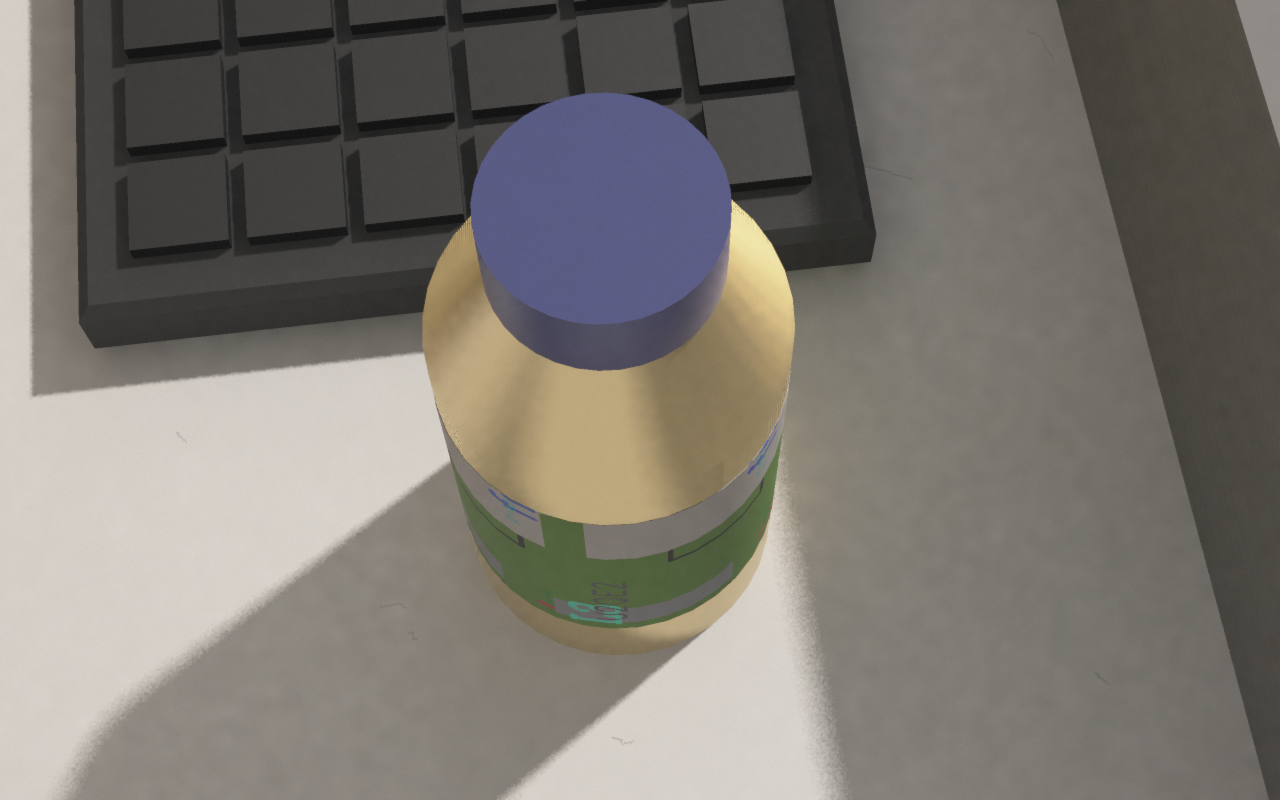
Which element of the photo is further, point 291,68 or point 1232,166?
point 291,68

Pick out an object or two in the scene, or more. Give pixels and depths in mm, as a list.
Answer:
- bottle (611, 375): 245 mm

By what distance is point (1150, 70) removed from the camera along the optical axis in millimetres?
322

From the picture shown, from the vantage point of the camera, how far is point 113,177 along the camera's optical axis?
13.46 inches

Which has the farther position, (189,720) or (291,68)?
(291,68)

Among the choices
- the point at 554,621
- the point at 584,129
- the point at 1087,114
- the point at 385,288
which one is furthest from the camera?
the point at 1087,114

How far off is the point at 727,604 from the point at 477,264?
92 mm

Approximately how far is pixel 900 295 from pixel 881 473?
3.2 centimetres

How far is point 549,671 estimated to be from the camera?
0.323 m

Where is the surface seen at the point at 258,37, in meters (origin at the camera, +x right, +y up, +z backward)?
(-0.064, 0.061, -0.349)

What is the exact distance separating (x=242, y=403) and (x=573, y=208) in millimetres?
121

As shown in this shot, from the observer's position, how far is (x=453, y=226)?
1.107 feet

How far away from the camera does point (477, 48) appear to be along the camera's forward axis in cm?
34.7

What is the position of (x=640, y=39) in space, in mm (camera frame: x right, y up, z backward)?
(0, 60, -347)

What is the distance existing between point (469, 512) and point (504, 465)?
0.042 metres

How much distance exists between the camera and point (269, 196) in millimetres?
337

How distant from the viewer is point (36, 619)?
32.7 cm

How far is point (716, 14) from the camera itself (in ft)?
1.145
